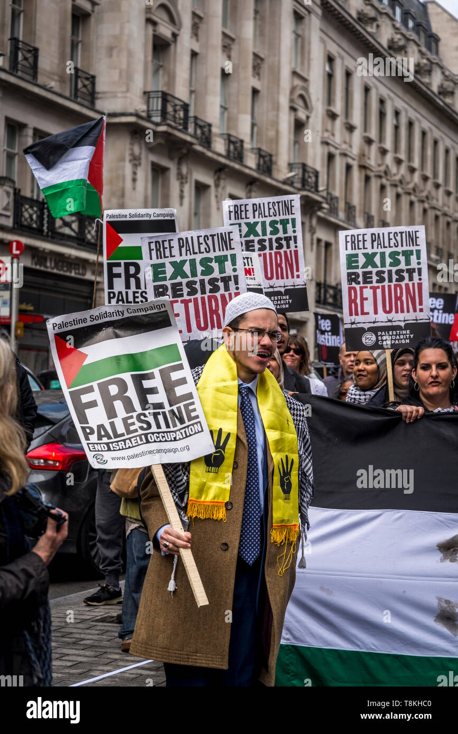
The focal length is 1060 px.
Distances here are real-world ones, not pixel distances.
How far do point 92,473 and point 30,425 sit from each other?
251 cm

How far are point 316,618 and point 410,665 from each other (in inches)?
20.2

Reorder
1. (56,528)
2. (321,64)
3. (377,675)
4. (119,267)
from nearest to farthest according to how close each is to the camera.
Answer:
(56,528), (377,675), (119,267), (321,64)

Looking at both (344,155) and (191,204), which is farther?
(344,155)

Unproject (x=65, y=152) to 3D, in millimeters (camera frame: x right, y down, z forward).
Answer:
(-1452, -1905, 9422)

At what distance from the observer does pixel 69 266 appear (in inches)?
1064

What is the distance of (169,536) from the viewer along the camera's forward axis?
3.72 m

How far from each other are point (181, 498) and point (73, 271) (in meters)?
23.7

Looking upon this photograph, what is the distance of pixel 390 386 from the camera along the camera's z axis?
6.64 meters

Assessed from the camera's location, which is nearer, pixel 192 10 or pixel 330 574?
pixel 330 574

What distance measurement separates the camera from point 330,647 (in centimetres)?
529

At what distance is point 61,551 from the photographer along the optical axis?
935 centimetres

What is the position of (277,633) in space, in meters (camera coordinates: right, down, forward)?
(0.18, 1.00, 3.96)

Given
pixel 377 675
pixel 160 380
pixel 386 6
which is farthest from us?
pixel 386 6

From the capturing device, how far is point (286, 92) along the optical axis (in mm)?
38875

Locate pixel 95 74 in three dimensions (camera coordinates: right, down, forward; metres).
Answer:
(-3.63, -7.96, 28.86)

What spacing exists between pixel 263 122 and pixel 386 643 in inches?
1362

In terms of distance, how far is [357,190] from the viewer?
157 feet

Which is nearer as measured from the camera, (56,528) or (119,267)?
(56,528)

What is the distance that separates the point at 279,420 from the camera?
13.6 ft

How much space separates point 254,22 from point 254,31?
0.33 meters

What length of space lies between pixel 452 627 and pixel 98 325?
2.42 meters

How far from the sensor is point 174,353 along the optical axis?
4.03 meters
